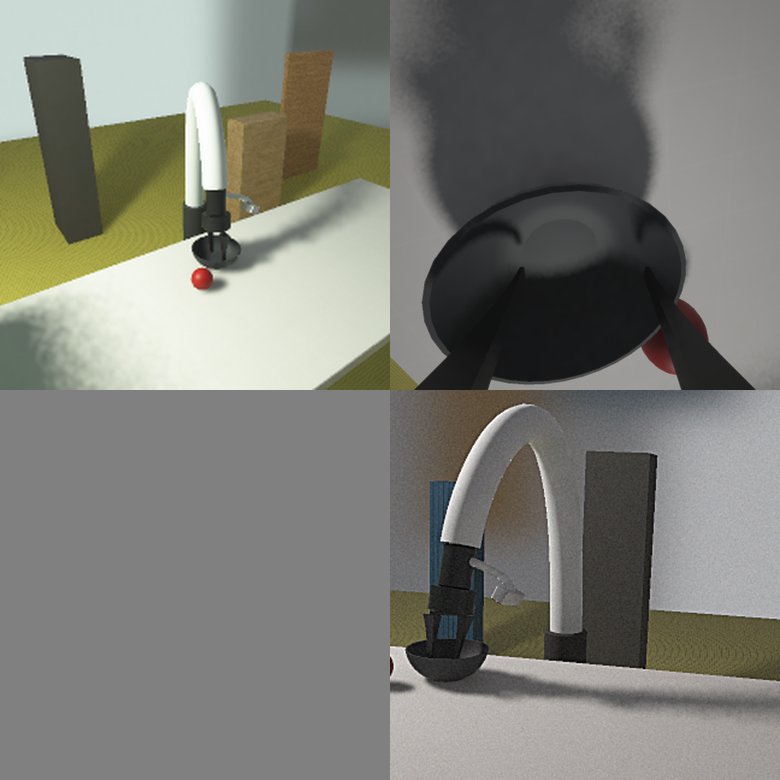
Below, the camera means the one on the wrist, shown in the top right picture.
[request] How far does the bowl at x=565, y=279 lie from the point of view of this shot? Measure in cm.
[reply] 17.1 cm.
[request] From the camera's point of view, is pixel x=449, y=38 or pixel x=692, y=157 farther away?
[reply] Pixel x=692, y=157.
[request] I'm checking: pixel x=560, y=222 further than 30 cm from the camera? Reply YES or NO.
[reply] NO.
[request] distance from camera to pixel x=730, y=203? Measure in cm.
[reply] 18.1 cm.
[request] What distance separates pixel x=760, y=181 from the camera? Measure in cm.
[reply] 17.8 cm.
[request] which of pixel x=591, y=318 and pixel x=563, y=53 does the camera see from farther away
[reply] Pixel x=591, y=318.
